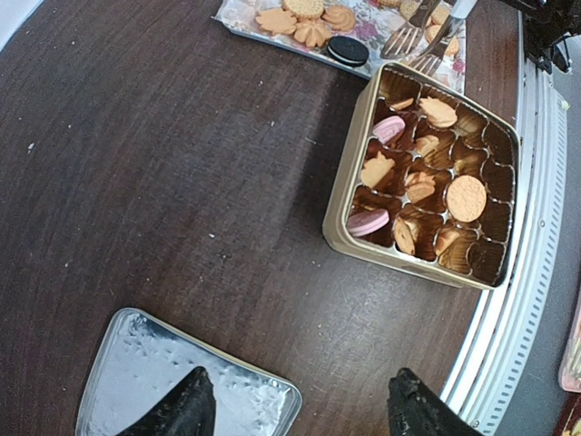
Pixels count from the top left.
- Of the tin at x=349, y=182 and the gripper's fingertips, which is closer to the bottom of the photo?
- The gripper's fingertips.
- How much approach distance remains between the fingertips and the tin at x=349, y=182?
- About 0.162 meters.
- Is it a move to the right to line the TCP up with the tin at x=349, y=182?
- Yes
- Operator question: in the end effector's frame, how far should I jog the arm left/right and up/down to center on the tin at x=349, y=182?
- Right by 0.037 meters, up by 0.023 meters.
